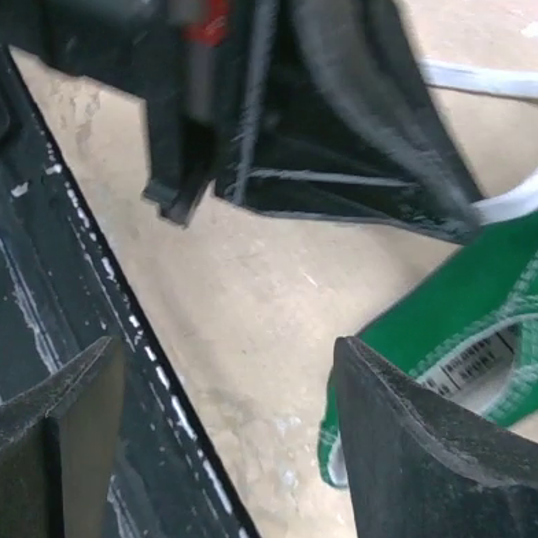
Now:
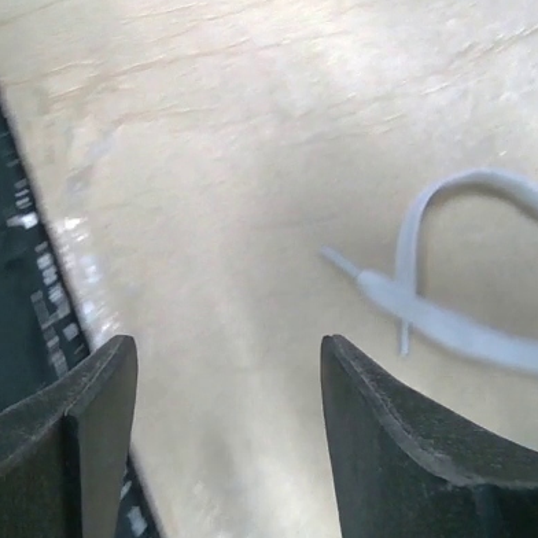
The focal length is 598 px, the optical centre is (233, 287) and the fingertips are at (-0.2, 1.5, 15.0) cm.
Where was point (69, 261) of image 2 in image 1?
[86, 189]
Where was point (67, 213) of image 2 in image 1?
[80, 157]
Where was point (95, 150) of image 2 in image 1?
[89, 110]
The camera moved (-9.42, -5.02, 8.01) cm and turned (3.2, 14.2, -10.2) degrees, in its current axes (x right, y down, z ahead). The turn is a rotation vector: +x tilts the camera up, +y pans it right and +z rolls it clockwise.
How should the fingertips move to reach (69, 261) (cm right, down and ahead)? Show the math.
In image 1: (86, 189)
Lens distortion: small
Without the rotation = (86, 189) rotated by (-3.2, -14.2, 10.2) degrees = (-63, 175)
Shift in x = -63 − 69 = -132 px
Pixels from centre = -63 − 233 = -296 px
Depth = (focal length × move right − pixels from centre × move ahead) / shift = (598 × (-9.42) − (-296) × 8.01) / (-132) = (-5633.16 − (-2370.96)) / (-132) = -3262.2 / (-132) = 24.7 cm
Right of the camera = (x − centre x) × depth / focal length = (69 − 233) × 24.7 / 598 = -6.8 cm
Down from the camera = (y − centre y) × depth / focal length = (261 − 287) × 24.7 / 598 = -1.1 cm
From the fingertips = (right, down, depth) − fingertips = (-6.8, -1.1, 24.7) − (-0.2, 1.5, 15.0) = (-6.6, -2.6, 9.7) cm
Between the fingers? no
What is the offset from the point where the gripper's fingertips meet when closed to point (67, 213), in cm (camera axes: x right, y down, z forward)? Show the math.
In image 1: (80, 157)
Lens distortion: small
Without the rotation = (80, 157) rotated by (-3.2, -14.2, 10.2) degrees = (-62, 140)
Shift in x = -62 − 67 = -129 px
Pixels from centre = -62 − 233 = -295 px
Depth = (focal length × move right − pixels from centre × move ahead) / shift = (598 × (-9.42) − (-295) × 8.01) / (-129) = (-5633.16 − (-2362.95)) / (-129) = -3270.21 / (-129) = 25.4 cm
Right of the camera = (x − centre x) × depth / focal length = (67 − 233) × 25.4 / 598 = -7.1 cm
Down from the camera = (y − centre y) × depth / focal length = (213 − 287) × 25.4 / 598 = -3.1 cm
From the fingertips = (right, down, depth) − fingertips = (-7.1, -3.1, 25.4) − (-0.2, 1.5, 15.0) = (-6.9, -4.6, 10.4) cm
Between the fingers? no
